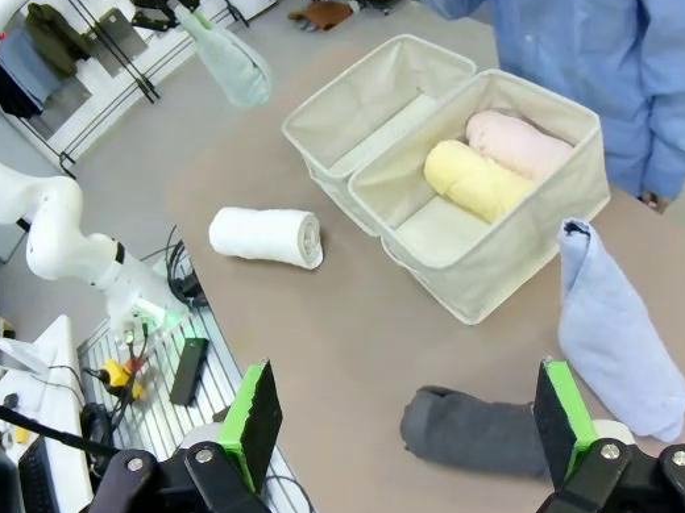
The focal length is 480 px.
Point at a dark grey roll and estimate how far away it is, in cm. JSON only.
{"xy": [474, 430], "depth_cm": 46.2}
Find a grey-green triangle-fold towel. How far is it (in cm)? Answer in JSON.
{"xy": [231, 58], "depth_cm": 63.0}
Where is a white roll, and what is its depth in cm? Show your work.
Position in the image: (266, 237)
Opposite edges: (263, 259), (271, 210)
Span in pixels = √((271 − 263)² + (259 − 210)²) = 50 px
True span ≈ 8.1 cm
Depth = focal length × true span ÷ span in pixels = 480 × 8.1 ÷ 50 = 77.8 cm
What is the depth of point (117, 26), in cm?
330.4
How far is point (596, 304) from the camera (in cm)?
42.5
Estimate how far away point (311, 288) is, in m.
0.739
